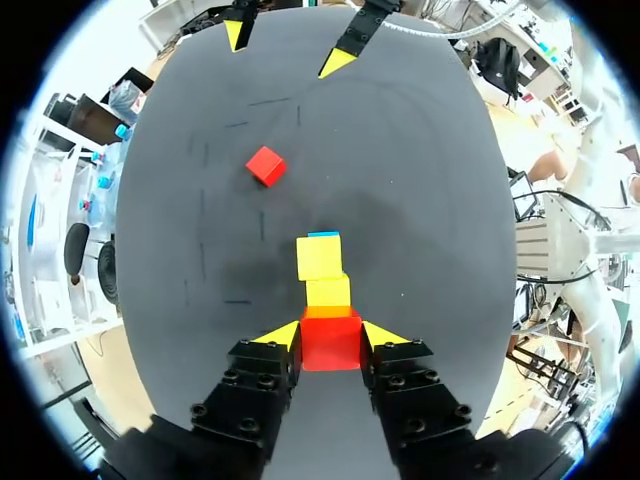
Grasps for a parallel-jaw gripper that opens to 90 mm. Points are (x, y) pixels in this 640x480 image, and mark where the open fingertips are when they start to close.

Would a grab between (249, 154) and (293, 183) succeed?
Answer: Yes

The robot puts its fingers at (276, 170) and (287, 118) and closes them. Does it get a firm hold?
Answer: No

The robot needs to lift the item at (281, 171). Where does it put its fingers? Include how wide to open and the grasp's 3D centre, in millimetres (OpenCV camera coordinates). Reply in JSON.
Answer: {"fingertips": [[244, 182], [294, 158]], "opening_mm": 65, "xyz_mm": [-71, -87, 228]}

